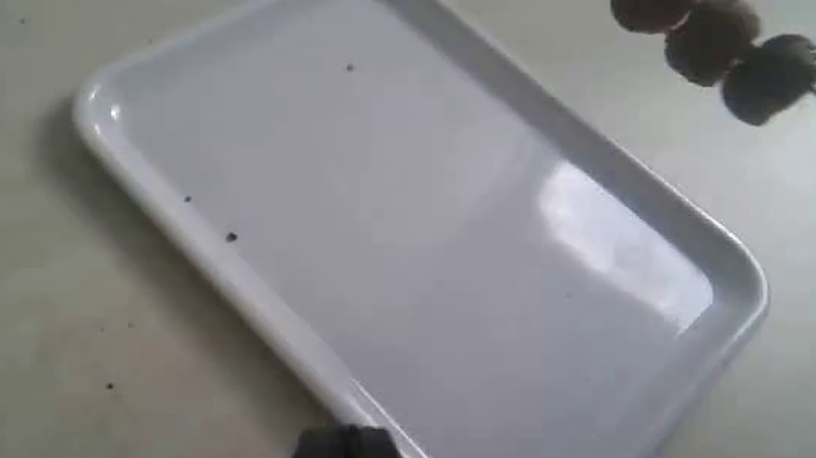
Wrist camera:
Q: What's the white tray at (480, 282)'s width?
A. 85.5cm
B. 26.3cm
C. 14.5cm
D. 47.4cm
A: B
